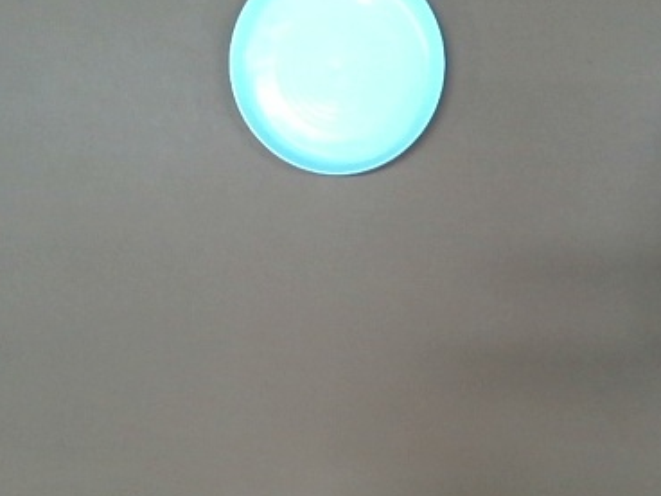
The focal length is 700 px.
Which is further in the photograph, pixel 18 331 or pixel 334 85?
pixel 18 331

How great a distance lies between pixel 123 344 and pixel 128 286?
2.19 inches

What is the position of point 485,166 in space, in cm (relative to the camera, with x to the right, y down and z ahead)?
(14.0, -7.3, 61.9)

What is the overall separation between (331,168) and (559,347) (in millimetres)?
267

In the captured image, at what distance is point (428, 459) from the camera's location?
25.77 inches

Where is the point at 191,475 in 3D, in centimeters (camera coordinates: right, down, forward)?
(-13.5, 22.2, 68.1)

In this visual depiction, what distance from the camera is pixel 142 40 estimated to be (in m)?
0.639

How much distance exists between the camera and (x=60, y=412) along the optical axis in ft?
2.254

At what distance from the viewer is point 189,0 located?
630 mm

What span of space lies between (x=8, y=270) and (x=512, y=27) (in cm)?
51.1

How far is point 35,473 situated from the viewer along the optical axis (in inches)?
27.46

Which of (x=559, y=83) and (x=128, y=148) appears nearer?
(x=559, y=83)

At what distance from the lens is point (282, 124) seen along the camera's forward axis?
625 mm

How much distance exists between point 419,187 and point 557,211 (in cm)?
12.7

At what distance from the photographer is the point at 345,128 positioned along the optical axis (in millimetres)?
622

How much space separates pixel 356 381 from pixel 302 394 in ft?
0.173

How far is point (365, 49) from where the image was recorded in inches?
24.11

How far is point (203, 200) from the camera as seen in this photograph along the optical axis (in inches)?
25.54

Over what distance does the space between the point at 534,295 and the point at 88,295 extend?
0.415 m

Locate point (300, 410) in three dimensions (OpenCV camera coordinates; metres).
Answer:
(-0.027, 0.155, 0.662)

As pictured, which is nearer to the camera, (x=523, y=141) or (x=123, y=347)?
(x=523, y=141)
